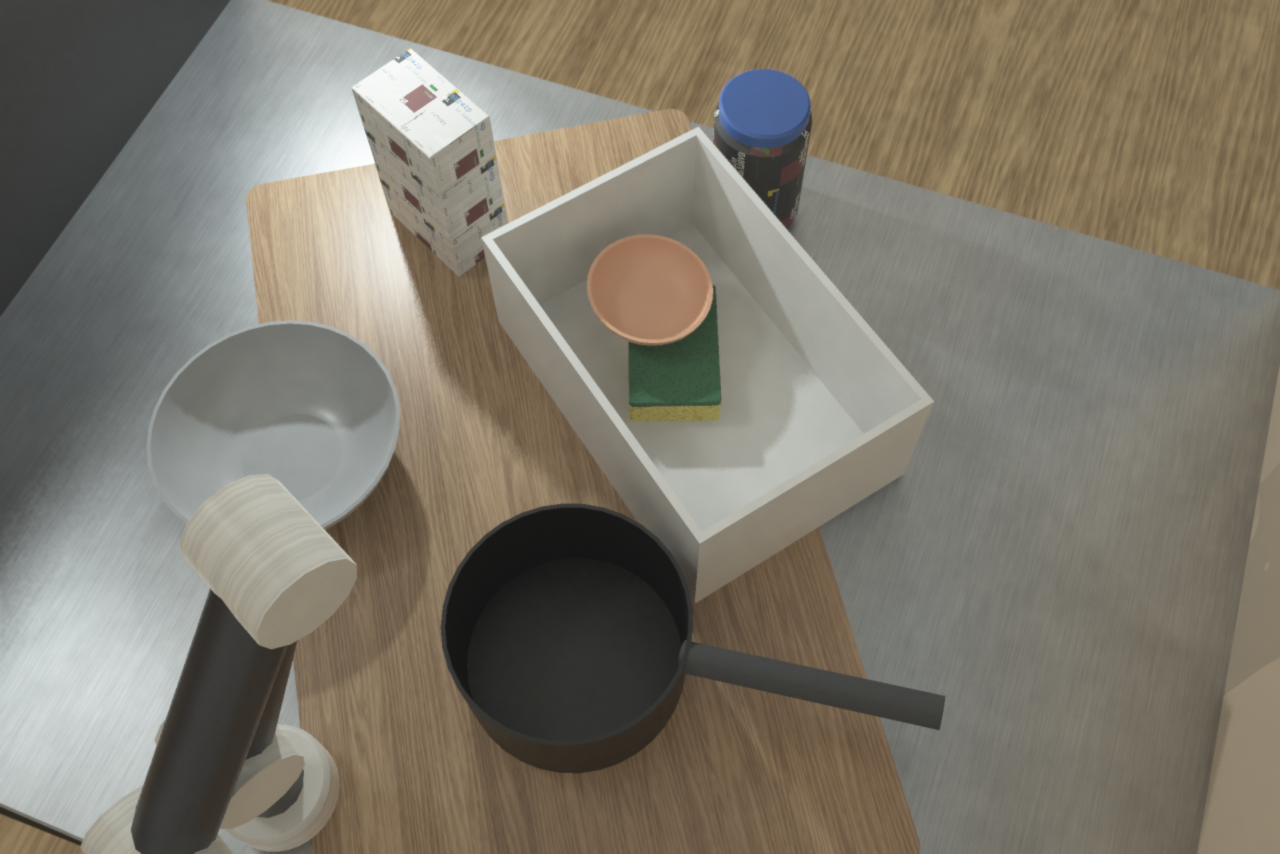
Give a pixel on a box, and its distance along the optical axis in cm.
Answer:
[433,158], 94.4 cm

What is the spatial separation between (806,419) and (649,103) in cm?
120.3

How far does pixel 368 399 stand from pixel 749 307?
327 mm

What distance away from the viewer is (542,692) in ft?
2.977

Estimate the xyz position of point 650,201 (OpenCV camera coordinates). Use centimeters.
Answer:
(0.9, -18.7, 103.6)

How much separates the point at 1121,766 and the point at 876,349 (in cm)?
34.3

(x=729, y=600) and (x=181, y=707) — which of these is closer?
(x=181, y=707)

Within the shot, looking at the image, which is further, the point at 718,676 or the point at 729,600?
the point at 729,600

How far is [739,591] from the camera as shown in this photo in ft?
3.104

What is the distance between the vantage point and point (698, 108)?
2076 millimetres

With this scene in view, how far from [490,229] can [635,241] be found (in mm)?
135

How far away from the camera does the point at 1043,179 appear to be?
6.559 feet

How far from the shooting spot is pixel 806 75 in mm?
2106

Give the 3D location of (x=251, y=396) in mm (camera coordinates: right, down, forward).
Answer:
(-316, -25, 1014)

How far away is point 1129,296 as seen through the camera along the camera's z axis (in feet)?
3.500

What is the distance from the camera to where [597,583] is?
94.6 cm

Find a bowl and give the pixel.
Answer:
(649, 289)

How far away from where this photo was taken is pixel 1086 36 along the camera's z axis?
2.140m

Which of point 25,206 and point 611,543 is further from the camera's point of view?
point 25,206
